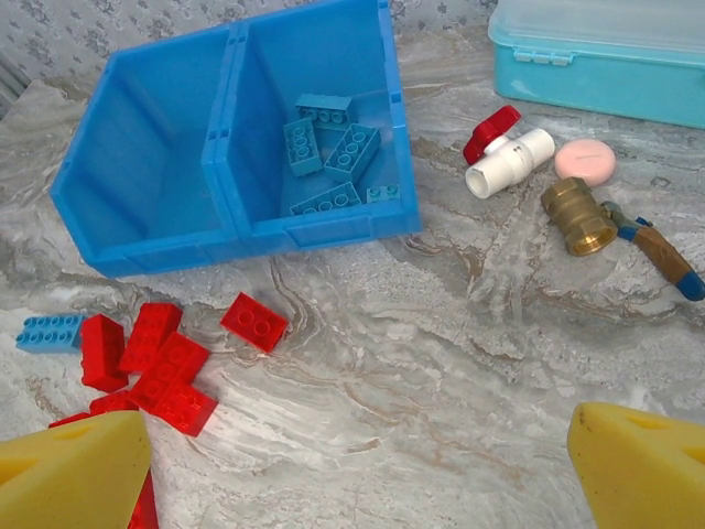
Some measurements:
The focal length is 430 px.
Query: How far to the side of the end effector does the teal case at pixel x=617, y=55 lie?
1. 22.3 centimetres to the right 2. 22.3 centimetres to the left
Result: 1. 22.3 centimetres to the right
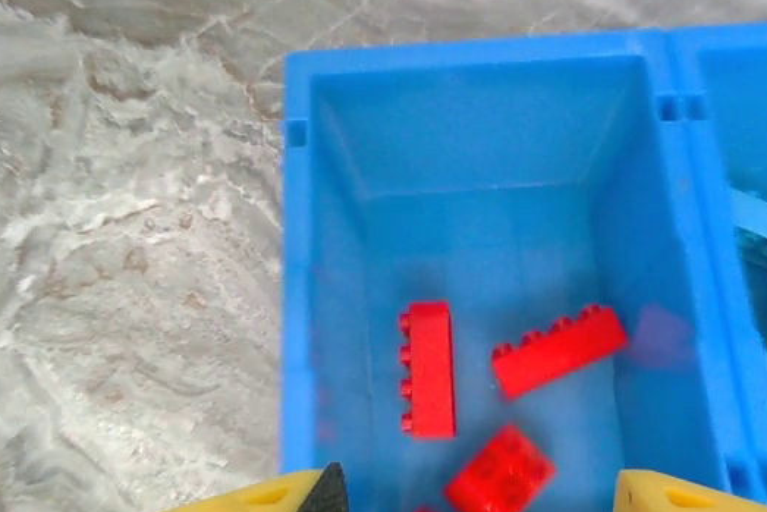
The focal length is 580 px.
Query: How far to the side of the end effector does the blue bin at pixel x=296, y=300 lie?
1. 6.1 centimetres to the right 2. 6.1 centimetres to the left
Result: 2. 6.1 centimetres to the left
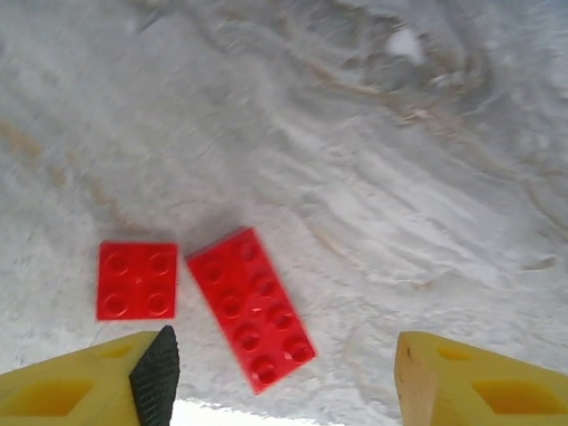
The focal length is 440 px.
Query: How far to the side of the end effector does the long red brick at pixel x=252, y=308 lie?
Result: 1.3 centimetres to the left
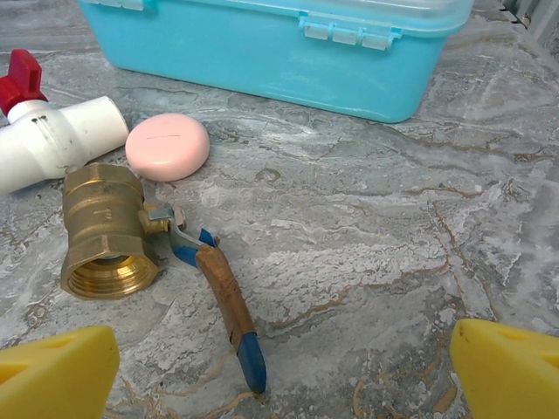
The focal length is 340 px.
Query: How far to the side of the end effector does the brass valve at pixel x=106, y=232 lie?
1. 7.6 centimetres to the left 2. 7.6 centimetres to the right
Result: 1. 7.6 centimetres to the left
